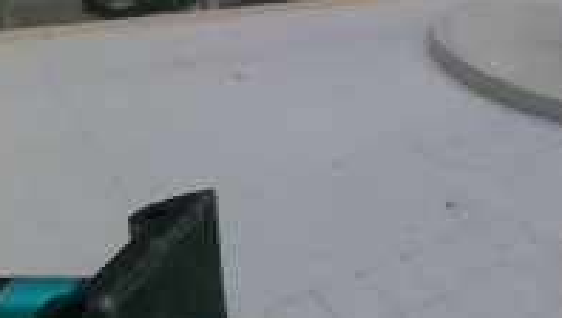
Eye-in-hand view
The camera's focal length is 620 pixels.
* **depth excess of the spot at pixel (466, 117) over the spot at pixel (356, 220):** 0.080 m
* **measured depth of the spot at pixel (109, 89):** 0.342 m
* **the spot at pixel (466, 117) distance from the spot at pixel (234, 234):** 0.157 m
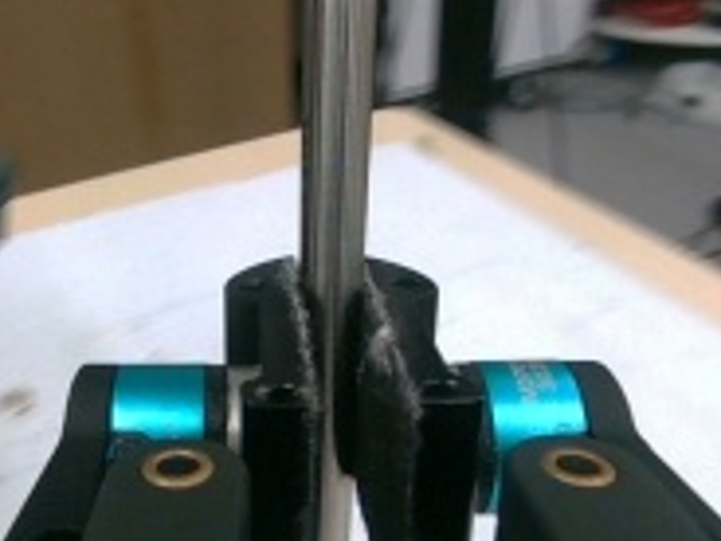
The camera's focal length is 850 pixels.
* **depth excess of the spot at pixel (342, 476) over the spot at pixel (244, 386):** 0.027 m
* **measured depth of the spot at pixel (178, 237):** 0.538 m
* **the spot at pixel (507, 233) distance from the spot at pixel (244, 386):** 0.473 m
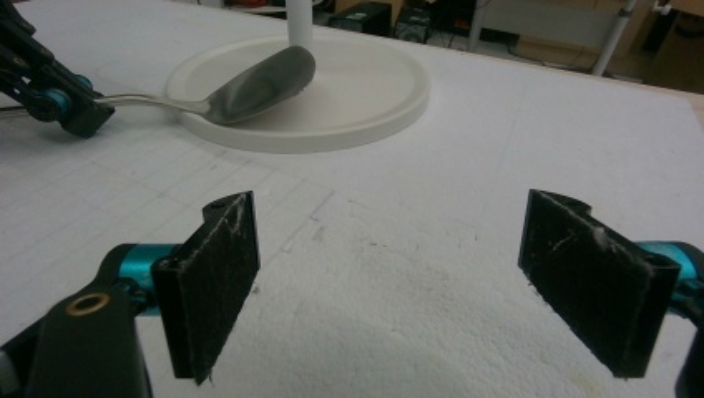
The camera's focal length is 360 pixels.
* **depth excess of the spot at pixel (598, 72) over the spot at pixel (626, 214):** 1.354 m
* **measured depth of the spot at pixel (625, 368):** 0.067 m
* **the spot at pixel (626, 214) distance from the spot at pixel (218, 125):** 0.236 m
